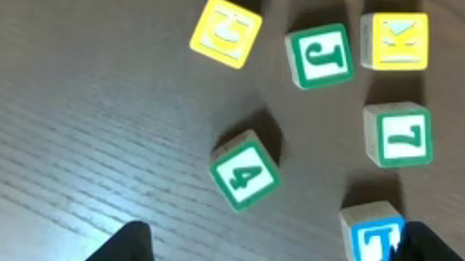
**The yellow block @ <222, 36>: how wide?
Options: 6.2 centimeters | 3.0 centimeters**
3.0 centimeters

